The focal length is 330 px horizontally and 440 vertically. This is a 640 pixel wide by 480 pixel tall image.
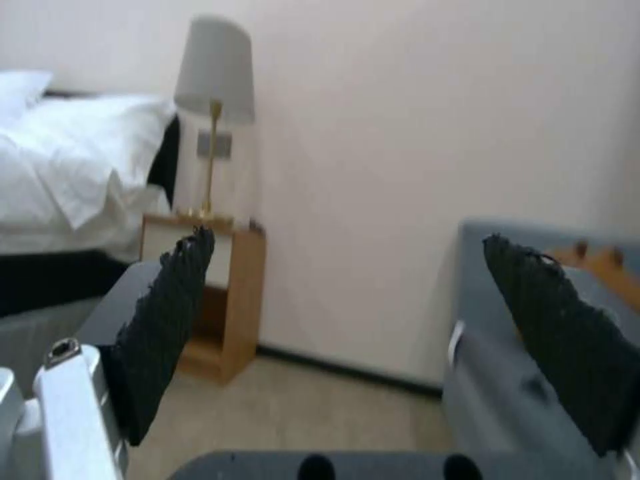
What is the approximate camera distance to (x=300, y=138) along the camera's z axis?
1.493 m

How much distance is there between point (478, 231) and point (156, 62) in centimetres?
161.7

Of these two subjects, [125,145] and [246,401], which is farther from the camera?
[125,145]

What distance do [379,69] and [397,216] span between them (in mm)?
490

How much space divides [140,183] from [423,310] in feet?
4.116

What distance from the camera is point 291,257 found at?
1489mm

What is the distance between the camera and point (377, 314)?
1404 mm

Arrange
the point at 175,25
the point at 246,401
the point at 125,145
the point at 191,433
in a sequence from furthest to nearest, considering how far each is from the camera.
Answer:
the point at 175,25, the point at 125,145, the point at 246,401, the point at 191,433

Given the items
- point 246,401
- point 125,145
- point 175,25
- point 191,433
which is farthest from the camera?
point 175,25

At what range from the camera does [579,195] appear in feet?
4.074

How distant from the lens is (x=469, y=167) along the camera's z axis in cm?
133.2

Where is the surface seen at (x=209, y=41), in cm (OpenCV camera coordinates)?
(-41.6, -56.6, 122.0)

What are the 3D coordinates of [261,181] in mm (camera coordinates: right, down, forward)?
(-271, -213, 1531)

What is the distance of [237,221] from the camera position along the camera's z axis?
1551 mm

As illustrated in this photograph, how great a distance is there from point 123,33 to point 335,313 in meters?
1.519

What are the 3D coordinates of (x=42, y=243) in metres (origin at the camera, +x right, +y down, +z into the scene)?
(-0.790, 0.004, 0.921)

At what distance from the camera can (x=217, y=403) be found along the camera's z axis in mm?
1086

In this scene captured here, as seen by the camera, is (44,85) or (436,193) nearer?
(436,193)

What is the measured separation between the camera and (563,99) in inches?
49.54

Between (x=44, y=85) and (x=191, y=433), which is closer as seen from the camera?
(x=191, y=433)

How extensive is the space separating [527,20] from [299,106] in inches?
38.27

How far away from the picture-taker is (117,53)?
1671mm

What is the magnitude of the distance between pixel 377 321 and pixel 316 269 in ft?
1.048
